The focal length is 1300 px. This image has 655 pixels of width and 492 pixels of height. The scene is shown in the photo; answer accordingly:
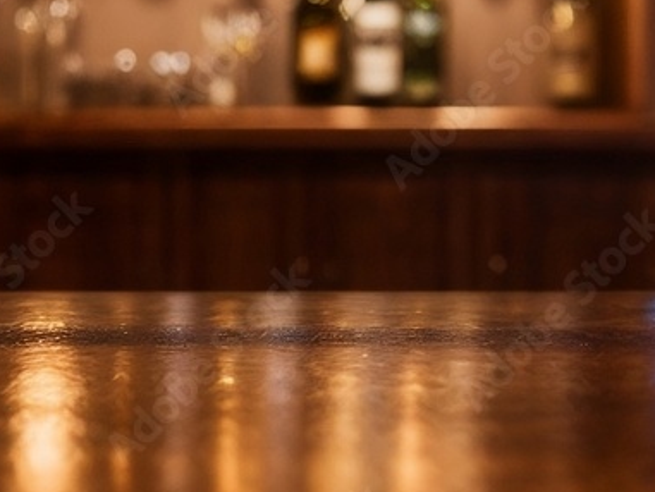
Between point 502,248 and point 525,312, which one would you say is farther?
point 502,248

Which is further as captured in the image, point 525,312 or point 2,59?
point 2,59

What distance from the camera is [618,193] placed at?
2808 mm

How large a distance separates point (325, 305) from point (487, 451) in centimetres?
44

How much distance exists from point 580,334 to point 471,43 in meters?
2.68

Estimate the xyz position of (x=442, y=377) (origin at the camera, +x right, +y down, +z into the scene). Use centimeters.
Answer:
(4, 5, 49)

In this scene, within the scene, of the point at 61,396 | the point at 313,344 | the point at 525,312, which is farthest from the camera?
the point at 525,312

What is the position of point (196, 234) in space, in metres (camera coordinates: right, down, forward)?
(-0.28, -0.02, 2.83)

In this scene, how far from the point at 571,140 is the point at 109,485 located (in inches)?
99.1

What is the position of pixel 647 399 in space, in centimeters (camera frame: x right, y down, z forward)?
(11, 5, 44)

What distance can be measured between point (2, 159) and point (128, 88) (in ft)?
1.20

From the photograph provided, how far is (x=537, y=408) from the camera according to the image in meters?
0.43

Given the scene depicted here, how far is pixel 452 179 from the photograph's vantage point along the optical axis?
9.18 ft

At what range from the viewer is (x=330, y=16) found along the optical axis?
3.13m

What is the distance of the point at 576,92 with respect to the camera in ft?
10.1

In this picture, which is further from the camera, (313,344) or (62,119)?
(62,119)

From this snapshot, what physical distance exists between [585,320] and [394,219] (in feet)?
6.96

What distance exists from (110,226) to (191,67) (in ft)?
1.62

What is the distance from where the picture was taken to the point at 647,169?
2.80 m

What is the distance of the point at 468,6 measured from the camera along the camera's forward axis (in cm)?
322

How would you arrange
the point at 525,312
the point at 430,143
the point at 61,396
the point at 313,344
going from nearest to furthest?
the point at 61,396
the point at 313,344
the point at 525,312
the point at 430,143

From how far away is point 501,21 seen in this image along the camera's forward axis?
3.23m

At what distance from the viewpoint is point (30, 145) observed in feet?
9.15
